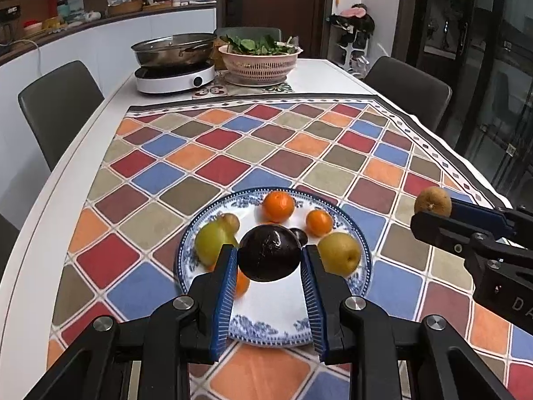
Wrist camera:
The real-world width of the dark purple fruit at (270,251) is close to 1.1 in.
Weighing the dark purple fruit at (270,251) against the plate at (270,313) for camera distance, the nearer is the dark purple fruit.
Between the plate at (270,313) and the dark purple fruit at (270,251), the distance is 6.5 in.
